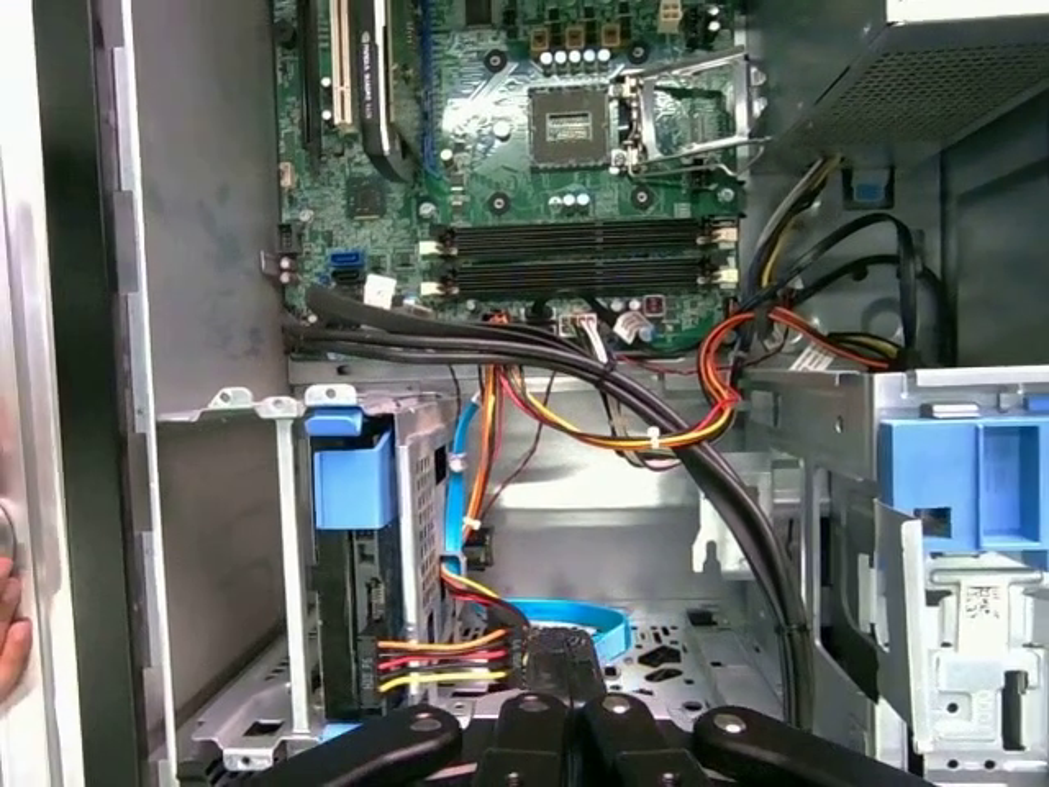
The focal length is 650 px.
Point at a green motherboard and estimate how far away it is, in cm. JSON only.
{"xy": [500, 192], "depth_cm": 34.3}
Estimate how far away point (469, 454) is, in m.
0.335
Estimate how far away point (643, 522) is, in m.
0.364
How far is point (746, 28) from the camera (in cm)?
32.9
